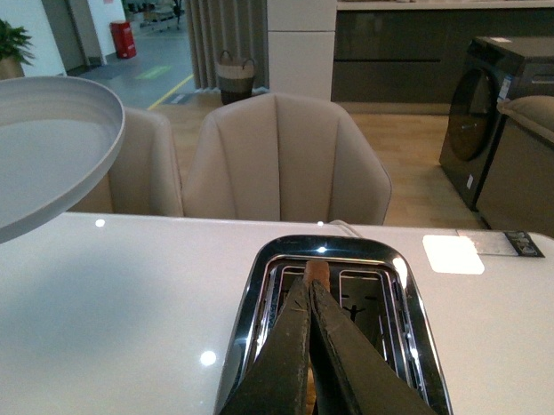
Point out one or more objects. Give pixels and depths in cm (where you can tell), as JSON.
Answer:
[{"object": "bread", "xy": [317, 271]}, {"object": "toaster", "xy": [260, 287], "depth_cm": 31.3}, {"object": "plate", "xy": [46, 145], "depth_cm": 30.8}]

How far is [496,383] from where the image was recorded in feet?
1.430

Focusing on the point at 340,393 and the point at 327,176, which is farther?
the point at 327,176

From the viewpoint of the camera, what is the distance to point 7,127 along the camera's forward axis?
1.065ft

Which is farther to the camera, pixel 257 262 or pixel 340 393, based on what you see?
pixel 257 262

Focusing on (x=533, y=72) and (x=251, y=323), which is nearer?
(x=251, y=323)

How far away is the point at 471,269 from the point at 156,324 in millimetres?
522

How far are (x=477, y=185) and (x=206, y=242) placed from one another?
74.79 inches

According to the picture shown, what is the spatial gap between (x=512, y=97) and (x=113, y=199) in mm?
1840

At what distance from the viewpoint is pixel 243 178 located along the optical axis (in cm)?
87.3

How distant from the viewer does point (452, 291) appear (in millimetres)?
564

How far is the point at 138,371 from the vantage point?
452 mm

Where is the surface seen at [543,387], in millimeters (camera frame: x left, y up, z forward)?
(-331, -223, 433)

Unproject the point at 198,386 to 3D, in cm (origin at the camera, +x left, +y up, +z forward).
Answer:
(9.7, -22.1, 43.3)

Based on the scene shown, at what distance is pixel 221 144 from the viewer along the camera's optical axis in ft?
2.726

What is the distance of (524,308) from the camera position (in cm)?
53.4

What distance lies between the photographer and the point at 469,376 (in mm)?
443

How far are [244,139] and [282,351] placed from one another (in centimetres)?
80.9
